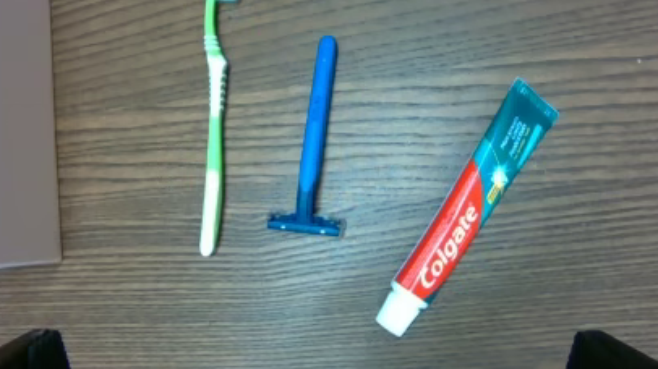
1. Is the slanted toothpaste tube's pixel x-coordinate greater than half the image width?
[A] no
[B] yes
[B] yes
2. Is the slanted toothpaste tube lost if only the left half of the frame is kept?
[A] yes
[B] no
[A] yes
